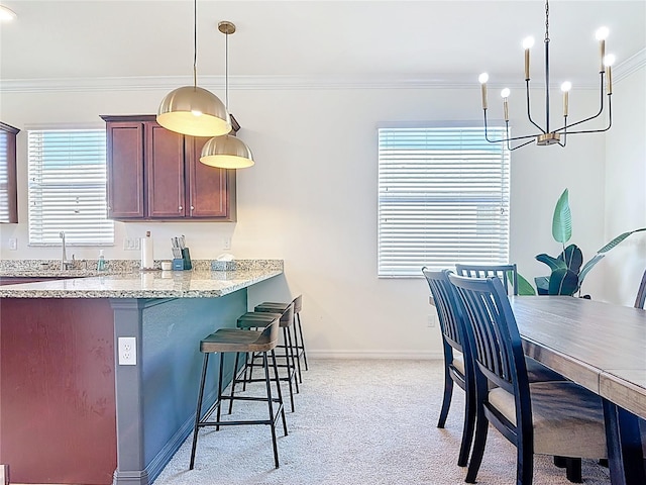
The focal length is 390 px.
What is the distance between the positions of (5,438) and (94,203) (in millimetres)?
2720

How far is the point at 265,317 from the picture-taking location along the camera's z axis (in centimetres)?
288

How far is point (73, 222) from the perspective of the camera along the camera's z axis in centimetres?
404

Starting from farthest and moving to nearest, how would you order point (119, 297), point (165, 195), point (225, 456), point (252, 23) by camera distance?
1. point (165, 195)
2. point (252, 23)
3. point (225, 456)
4. point (119, 297)

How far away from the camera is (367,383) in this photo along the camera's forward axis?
126 inches

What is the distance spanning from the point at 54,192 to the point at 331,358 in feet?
11.0

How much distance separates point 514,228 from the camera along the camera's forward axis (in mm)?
3924

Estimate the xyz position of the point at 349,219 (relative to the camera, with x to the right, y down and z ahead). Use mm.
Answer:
(272, -231, 3949)

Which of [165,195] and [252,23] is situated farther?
[165,195]

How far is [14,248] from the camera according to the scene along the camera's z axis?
400 cm

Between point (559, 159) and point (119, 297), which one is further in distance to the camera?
point (559, 159)

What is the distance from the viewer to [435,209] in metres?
3.96

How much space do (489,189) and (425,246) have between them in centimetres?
86

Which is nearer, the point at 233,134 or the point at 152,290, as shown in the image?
the point at 152,290

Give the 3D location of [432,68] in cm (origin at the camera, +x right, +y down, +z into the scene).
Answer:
(104, -166, 369)

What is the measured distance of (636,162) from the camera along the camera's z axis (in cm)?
349

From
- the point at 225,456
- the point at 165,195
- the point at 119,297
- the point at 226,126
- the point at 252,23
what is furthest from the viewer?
the point at 165,195

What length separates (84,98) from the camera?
4.00 metres

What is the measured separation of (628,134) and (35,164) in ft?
19.1

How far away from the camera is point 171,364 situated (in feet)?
6.96

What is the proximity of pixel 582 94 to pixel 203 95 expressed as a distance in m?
3.78

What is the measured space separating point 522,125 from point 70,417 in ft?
14.1

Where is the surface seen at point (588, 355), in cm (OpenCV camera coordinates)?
(85, 36, 124)
